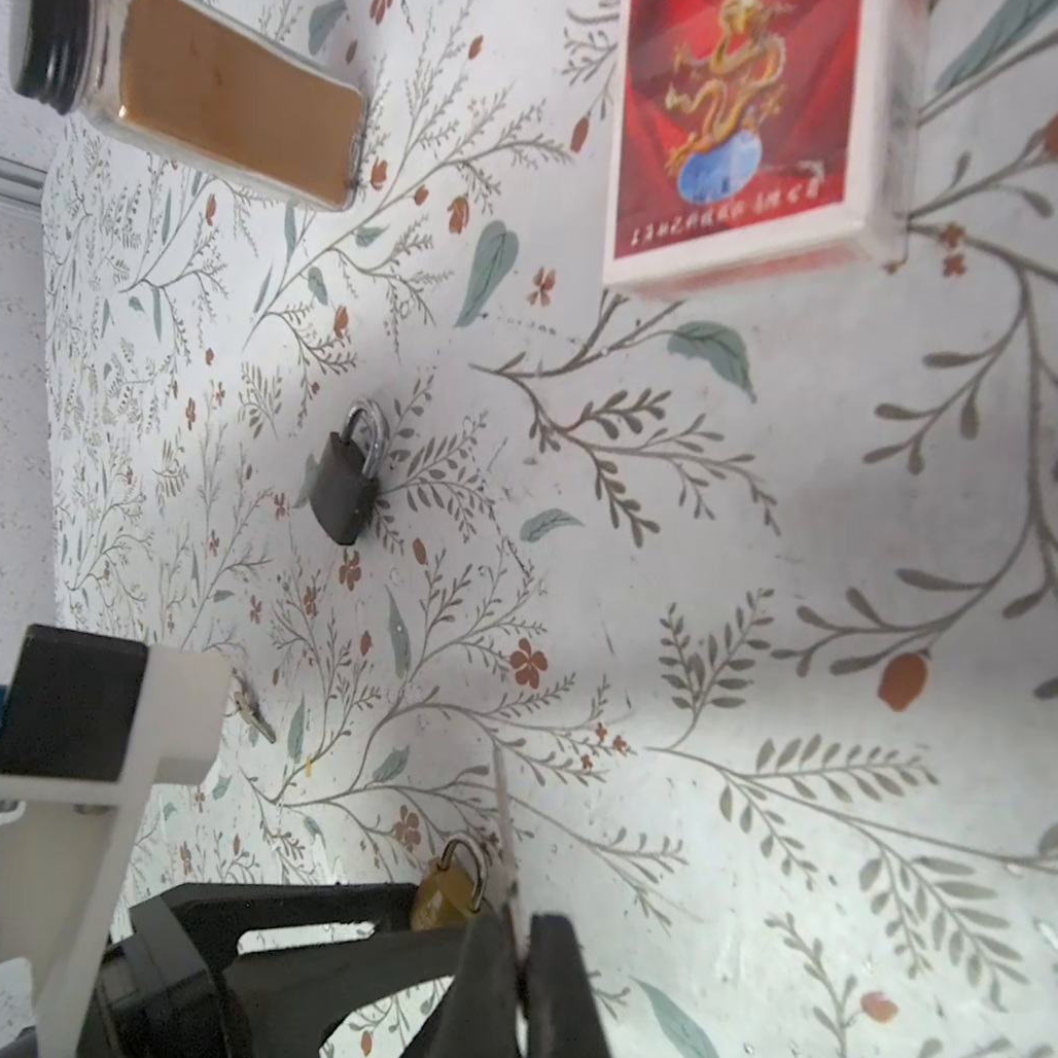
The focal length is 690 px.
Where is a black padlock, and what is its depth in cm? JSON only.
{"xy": [349, 473], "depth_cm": 25.5}
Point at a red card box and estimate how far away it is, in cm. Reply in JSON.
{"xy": [774, 54], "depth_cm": 12.8}
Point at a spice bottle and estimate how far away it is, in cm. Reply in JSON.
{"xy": [122, 49], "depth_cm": 20.8}
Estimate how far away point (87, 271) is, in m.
0.572
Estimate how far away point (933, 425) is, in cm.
12.7
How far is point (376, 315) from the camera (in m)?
0.262
